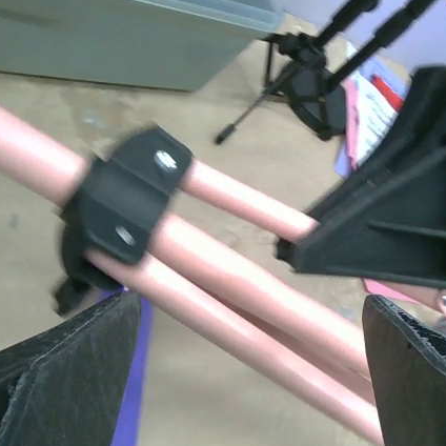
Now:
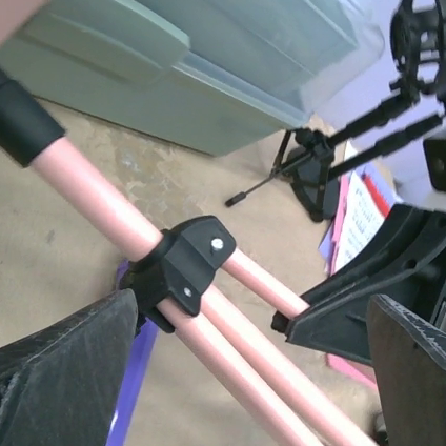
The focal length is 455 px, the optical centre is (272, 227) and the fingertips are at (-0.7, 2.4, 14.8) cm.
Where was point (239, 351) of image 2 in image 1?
[224, 299]
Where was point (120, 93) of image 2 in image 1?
[48, 39]
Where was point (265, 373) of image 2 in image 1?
[270, 319]
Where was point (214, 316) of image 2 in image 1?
[176, 258]
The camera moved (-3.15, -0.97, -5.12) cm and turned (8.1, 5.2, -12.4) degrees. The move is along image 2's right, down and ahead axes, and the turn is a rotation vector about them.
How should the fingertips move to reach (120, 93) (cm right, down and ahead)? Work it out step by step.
In image 1: (48, 39)
Lens distortion: small
Corrected for the turn = (48, 39) rotated by (-8.1, -5.2, 12.4) degrees = (48, 57)
Parallax in x = 48 − 120 = -72 px
Pixels from centre = 48 − 272 = -224 px
Depth = (focal length × move right − pixels from centre × move ahead) ÷ parallax = (455 × (-3.15) − (-224) × (-5.12)) ÷ (-72) = (-1433.25 − 1146.88) ÷ (-72) = -2580.13 ÷ (-72) = 35.8 cm
Right of the camera ≈ -12.1 cm
Down from the camera ≈ -10.6 cm
From the fingertips = (right, down, depth) − fingertips = (-12.1, -10.6, 35.8) − (-0.7, 2.4, 14.8) = (-11.4, -13.0, 21.0) cm
Would closing now pinch that exact spot? no
